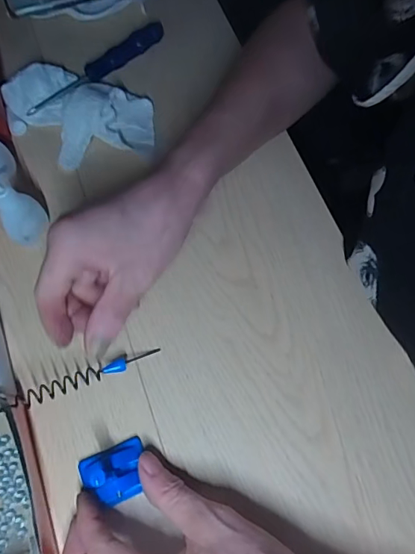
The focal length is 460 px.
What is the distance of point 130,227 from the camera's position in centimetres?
28.3

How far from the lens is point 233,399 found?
33.9 centimetres

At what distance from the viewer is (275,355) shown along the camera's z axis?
1.151ft

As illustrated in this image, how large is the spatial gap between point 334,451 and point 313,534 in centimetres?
5.5

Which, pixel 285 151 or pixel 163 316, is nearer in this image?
pixel 163 316

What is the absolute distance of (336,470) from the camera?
12.64 inches

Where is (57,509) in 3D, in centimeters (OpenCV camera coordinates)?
(-10.0, 15.5, 31.1)

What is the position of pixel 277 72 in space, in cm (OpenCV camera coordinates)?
(5.2, -15.2, 34.2)

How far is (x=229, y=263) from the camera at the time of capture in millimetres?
379

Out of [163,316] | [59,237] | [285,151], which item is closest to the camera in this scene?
[59,237]

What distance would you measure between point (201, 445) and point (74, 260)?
0.156 meters

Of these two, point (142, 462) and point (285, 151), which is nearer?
point (142, 462)

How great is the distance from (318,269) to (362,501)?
0.560ft

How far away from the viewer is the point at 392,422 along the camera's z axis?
33.0cm

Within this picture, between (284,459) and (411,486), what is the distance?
8.9cm

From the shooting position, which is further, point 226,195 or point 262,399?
point 226,195

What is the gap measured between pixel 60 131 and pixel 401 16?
0.962 feet

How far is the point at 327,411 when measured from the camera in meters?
0.335

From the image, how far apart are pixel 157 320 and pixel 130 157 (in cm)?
15.1

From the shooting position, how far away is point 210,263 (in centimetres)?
37.9

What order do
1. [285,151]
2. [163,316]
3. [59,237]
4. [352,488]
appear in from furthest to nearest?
[285,151] > [163,316] > [352,488] > [59,237]

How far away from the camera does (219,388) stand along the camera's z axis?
1.123 ft

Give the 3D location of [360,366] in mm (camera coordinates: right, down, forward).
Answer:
(114, 67, 344)
